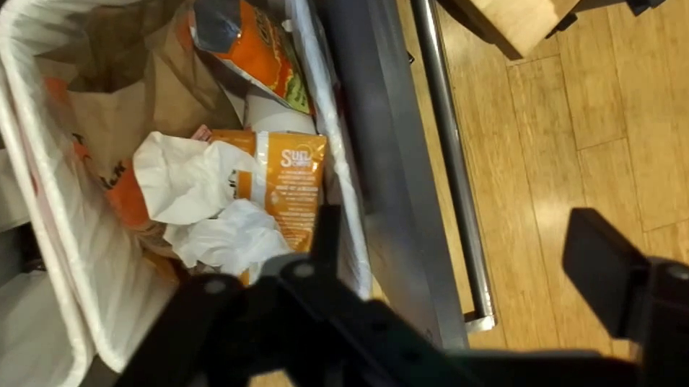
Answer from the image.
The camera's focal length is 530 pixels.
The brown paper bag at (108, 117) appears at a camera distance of 17.5 inches.
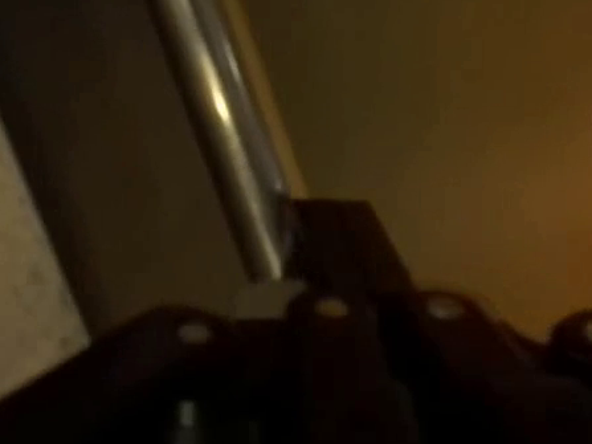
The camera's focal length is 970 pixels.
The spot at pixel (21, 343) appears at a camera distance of 5.5 inches.
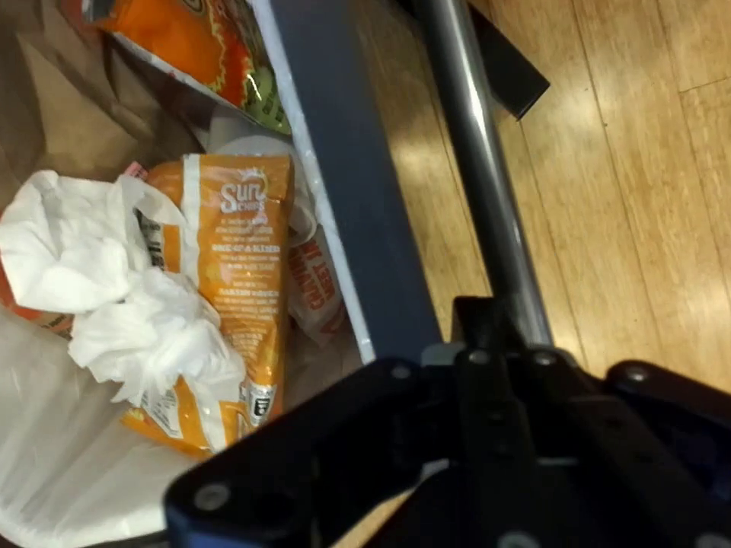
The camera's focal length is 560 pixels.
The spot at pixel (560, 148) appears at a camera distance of 38.8 inches.
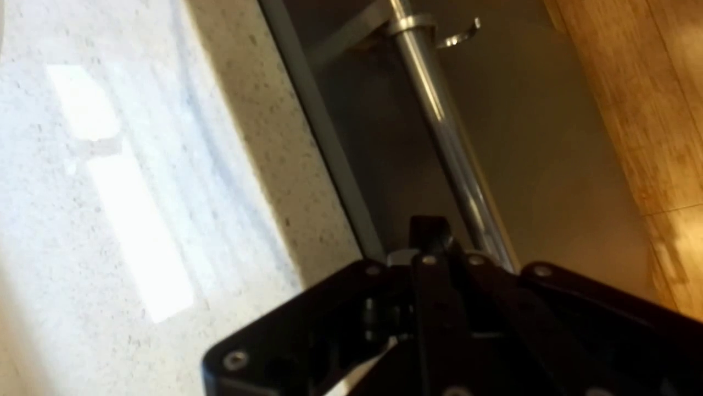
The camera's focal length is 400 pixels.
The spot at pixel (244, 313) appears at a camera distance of 6.9 inches.
